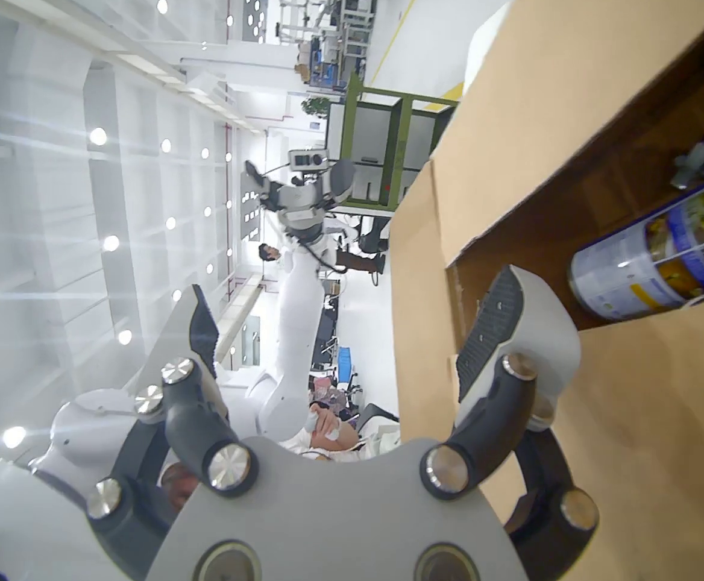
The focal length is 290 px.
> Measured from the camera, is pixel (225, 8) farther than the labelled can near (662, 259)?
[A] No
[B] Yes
B
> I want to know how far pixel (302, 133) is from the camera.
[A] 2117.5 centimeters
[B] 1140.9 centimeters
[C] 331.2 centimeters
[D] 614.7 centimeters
D
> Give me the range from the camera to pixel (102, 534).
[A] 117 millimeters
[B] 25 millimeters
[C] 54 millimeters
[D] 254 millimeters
C
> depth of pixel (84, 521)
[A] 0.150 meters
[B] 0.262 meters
B
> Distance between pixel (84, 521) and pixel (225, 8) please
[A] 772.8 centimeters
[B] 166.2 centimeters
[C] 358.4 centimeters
A
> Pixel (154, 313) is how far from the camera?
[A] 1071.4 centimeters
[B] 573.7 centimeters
B
